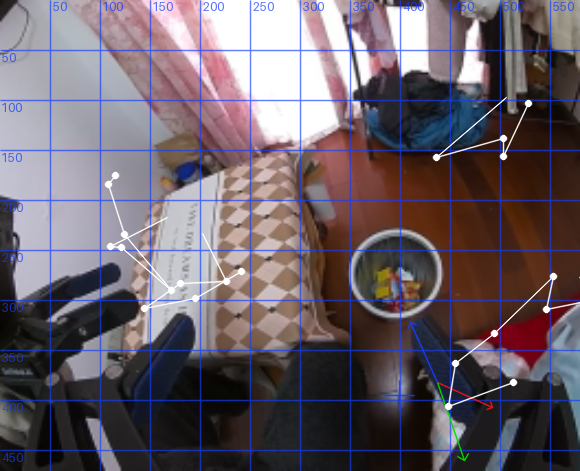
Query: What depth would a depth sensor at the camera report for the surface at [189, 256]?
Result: Approximately 69.5 centimeters
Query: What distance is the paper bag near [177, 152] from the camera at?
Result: Approximately 141.4 centimeters
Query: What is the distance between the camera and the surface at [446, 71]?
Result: Approximately 74.3 centimeters
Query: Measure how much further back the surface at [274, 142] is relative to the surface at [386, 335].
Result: Approximately 70.3 centimeters
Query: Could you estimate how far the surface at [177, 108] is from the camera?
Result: Approximately 107.7 centimeters
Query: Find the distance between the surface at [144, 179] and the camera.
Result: Approximately 130.3 centimeters
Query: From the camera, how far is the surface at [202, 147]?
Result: Approximately 140.6 centimeters
